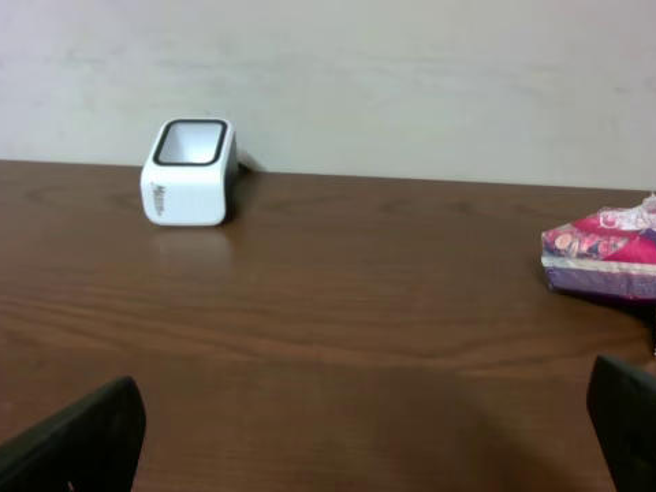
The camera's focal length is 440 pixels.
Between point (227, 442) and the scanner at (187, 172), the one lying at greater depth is the scanner at (187, 172).
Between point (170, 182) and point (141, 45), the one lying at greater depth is point (141, 45).
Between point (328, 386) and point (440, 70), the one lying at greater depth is point (440, 70).
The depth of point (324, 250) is 445 mm.
